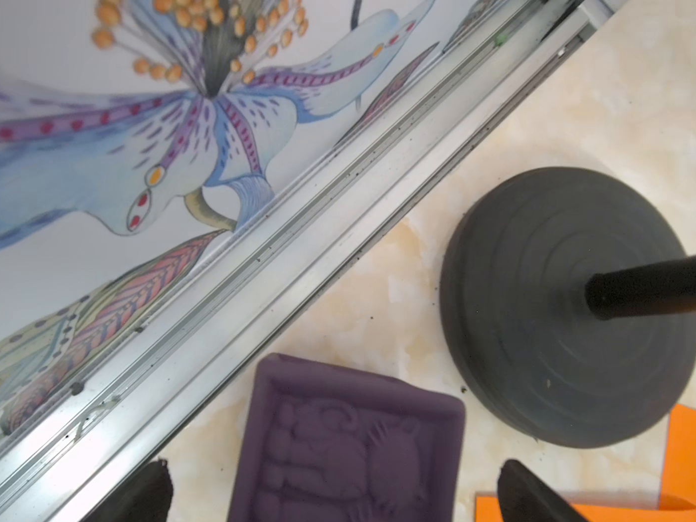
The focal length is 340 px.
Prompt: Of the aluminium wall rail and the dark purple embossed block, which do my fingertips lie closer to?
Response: The dark purple embossed block.

